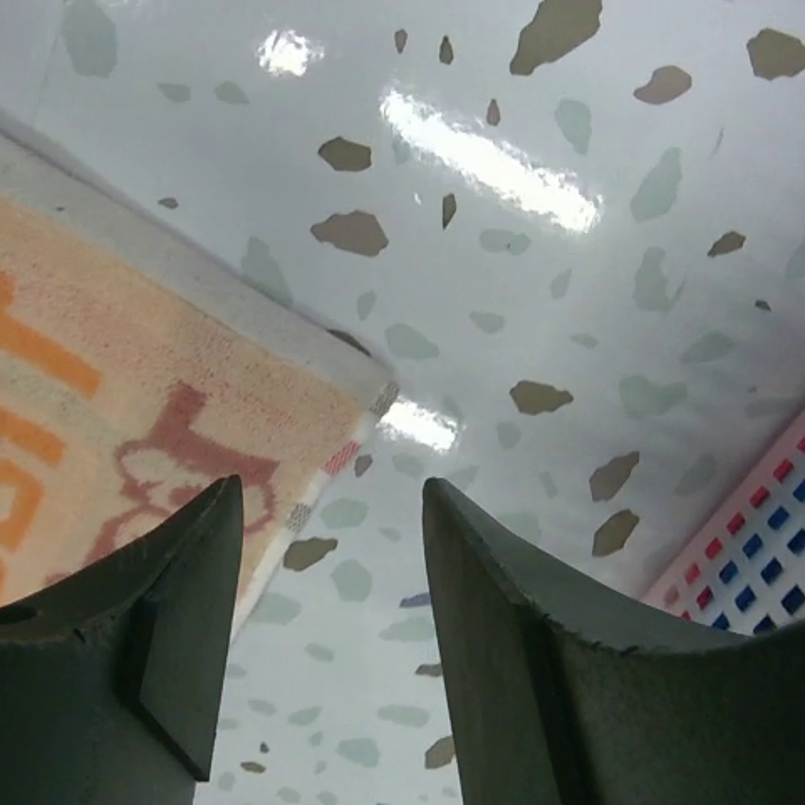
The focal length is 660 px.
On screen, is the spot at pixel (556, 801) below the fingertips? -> Yes.
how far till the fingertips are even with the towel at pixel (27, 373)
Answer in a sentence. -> Along the gripper's pointing direction, the towel at pixel (27, 373) lies ahead of the fingertips by 5.5 centimeters.
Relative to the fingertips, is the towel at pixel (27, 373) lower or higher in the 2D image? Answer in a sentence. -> The towel at pixel (27, 373) is higher in the 2D image.
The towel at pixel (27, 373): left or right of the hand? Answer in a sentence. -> To line up with the towel at pixel (27, 373), the gripper must shift left.
